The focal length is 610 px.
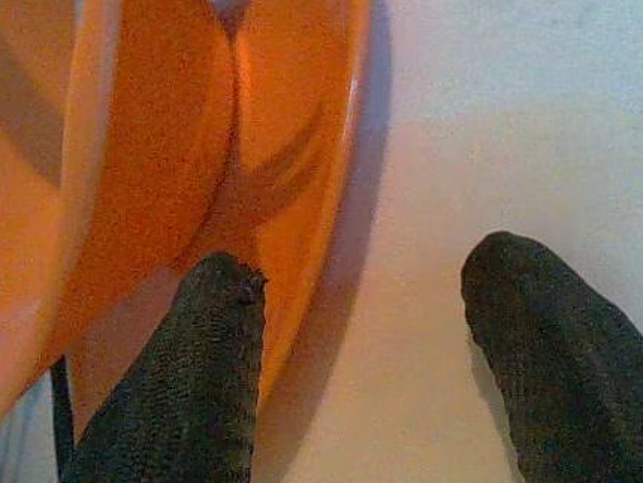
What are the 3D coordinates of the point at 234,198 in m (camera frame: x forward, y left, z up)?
(0.181, 0.026, 0.013)

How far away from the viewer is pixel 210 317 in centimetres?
8.1

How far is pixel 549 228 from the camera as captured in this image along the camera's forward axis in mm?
98

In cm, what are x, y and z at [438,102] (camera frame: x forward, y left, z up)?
(12.3, -2.4, 2.8)

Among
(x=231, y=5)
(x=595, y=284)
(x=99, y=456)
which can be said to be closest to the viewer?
(x=99, y=456)

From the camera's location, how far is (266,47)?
17.5 centimetres

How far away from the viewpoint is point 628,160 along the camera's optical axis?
0.091 m

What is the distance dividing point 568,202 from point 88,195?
0.088 meters

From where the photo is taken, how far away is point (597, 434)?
0.065 meters

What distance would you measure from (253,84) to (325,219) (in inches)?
2.55

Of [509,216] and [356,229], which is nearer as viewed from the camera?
[509,216]

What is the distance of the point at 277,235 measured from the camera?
159 mm

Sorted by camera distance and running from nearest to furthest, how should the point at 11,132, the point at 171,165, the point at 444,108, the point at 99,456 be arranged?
the point at 99,456, the point at 444,108, the point at 171,165, the point at 11,132

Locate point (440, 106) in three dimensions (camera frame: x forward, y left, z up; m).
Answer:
(0.123, -0.024, 0.027)

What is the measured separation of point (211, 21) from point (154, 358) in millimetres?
130

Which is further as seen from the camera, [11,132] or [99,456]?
[11,132]

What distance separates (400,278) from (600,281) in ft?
0.144

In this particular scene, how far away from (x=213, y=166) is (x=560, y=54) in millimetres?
108

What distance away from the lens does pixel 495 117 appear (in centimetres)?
11.2

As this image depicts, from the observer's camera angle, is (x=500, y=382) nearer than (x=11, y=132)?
Yes

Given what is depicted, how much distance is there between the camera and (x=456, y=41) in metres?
0.122

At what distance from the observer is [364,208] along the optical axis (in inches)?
5.34
